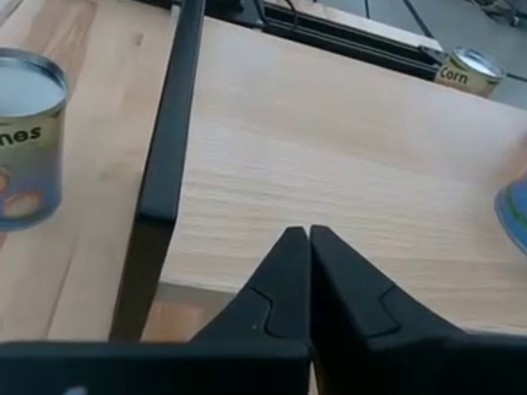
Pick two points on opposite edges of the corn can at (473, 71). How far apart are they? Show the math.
Real size: about 6.5 cm
Edge pixels: (443, 62), (500, 80)
Size in the image = sqrt((500 - 443)^2 + (80 - 62)^2) = 60 px
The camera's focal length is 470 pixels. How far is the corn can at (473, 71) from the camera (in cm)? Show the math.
Depth = focal length * real size / size in the image = 470 * 6.5 / 60 = 50.9 cm
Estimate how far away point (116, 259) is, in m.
0.318
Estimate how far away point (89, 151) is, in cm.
38.2
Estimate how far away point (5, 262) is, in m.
0.291
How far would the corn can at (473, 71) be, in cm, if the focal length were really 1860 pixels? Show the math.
Depth = focal length * real size / size in the image = 1860 * 6.5 / 60 = 201.5 cm
